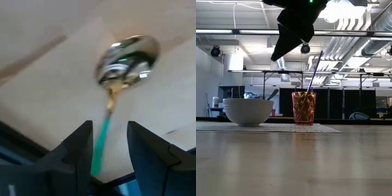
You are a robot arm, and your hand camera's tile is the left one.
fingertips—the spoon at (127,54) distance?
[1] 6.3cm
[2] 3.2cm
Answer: 1
